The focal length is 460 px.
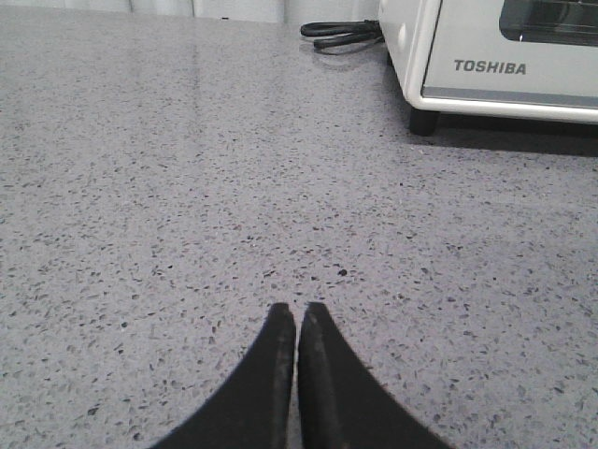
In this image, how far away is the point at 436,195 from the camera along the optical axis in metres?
0.25

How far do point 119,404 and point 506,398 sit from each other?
124 mm

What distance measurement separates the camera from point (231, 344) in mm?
164

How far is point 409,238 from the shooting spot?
217 millimetres

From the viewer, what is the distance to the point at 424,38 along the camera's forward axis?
25.9cm

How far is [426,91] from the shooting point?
272 mm

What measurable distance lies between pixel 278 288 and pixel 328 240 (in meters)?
0.04

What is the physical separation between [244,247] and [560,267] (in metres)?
0.14

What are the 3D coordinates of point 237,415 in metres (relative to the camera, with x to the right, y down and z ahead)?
(-0.009, 0.030, 0.067)

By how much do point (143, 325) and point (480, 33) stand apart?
0.23 m

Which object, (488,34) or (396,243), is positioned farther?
(488,34)

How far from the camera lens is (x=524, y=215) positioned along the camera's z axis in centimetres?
23.4

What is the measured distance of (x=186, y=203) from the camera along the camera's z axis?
0.23 metres

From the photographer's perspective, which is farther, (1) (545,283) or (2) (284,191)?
(2) (284,191)

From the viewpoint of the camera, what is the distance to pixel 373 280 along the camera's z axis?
193 mm

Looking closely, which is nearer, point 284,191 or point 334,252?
point 334,252

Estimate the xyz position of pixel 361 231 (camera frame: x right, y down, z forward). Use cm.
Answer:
(3.0, 1.2, 22.0)
